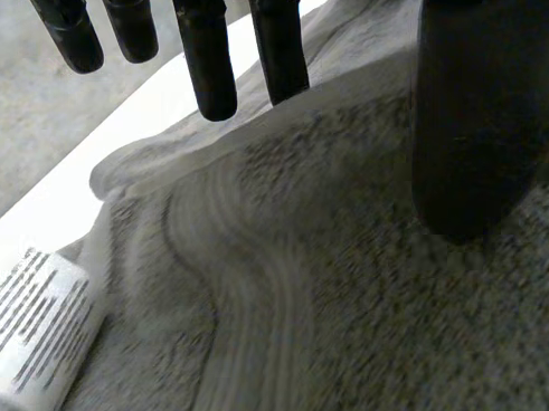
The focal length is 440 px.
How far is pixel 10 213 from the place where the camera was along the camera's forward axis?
1.922 feet

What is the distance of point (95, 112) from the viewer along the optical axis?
76.1cm

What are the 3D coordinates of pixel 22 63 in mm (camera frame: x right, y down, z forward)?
(-394, -223, 668)

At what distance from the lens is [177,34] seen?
0.96 m

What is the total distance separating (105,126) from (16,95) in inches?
5.45

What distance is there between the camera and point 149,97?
74.7 centimetres

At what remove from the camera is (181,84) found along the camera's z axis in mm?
717

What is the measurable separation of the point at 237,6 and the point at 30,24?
0.66 metres

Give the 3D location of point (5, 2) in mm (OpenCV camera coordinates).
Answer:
(-422, -318, 662)

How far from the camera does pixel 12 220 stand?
55.0 centimetres

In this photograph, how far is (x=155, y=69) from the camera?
2.943ft

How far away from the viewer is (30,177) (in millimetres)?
646

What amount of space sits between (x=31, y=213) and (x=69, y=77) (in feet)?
1.00
